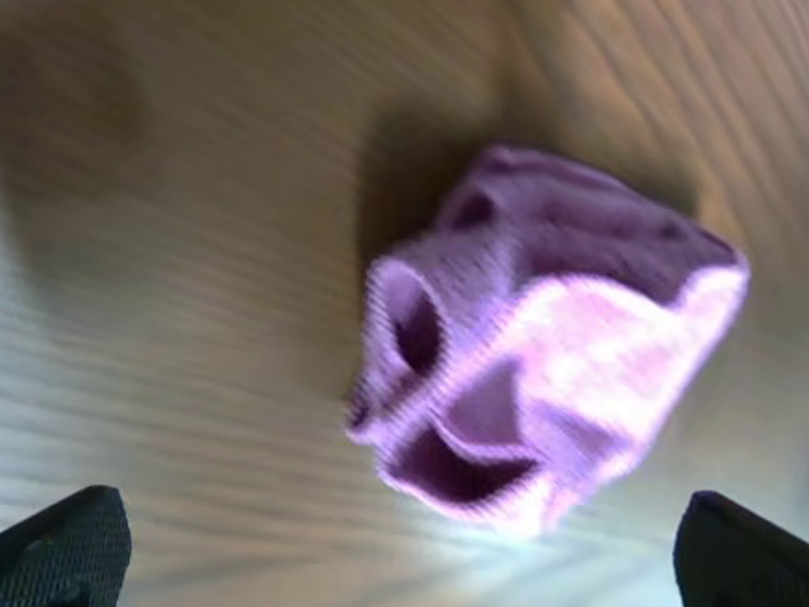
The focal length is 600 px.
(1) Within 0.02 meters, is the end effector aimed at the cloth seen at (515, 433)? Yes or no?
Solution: No.
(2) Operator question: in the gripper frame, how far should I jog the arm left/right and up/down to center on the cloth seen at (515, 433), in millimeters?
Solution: Move the gripper 37 millimeters right and 44 millimeters down.
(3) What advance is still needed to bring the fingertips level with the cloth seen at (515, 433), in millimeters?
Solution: About 77 millimeters, forward only.
